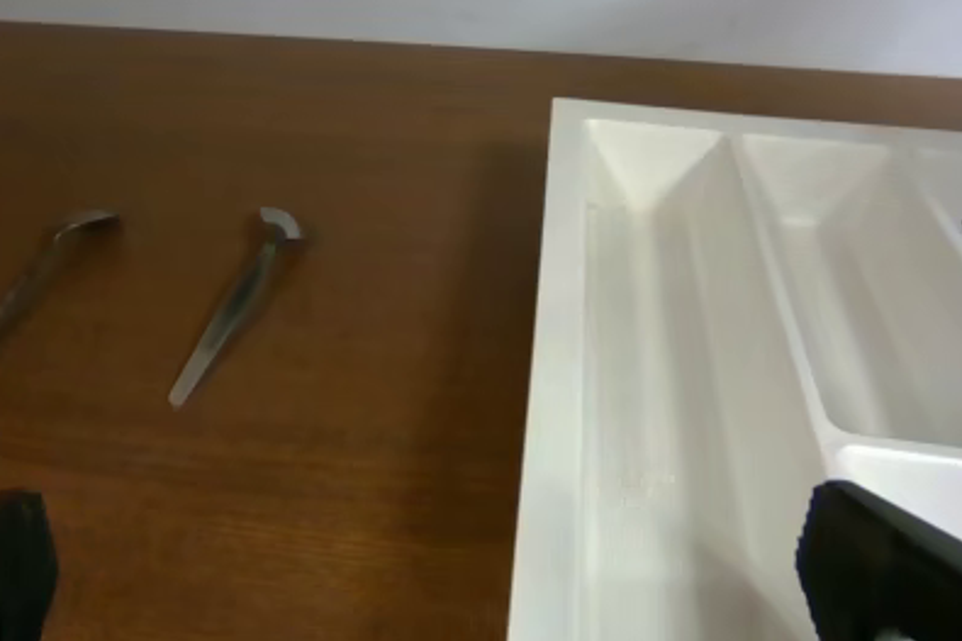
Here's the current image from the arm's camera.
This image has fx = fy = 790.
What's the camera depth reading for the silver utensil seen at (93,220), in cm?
41.8 centimetres.

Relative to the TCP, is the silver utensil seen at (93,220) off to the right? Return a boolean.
False

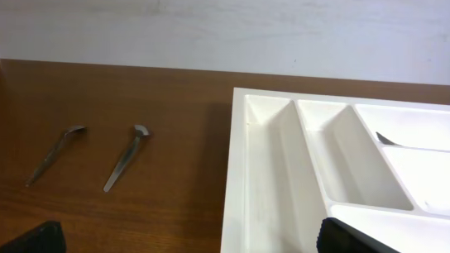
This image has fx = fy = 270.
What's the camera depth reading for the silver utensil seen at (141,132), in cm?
41.1 centimetres.

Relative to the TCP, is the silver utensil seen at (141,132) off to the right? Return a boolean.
False

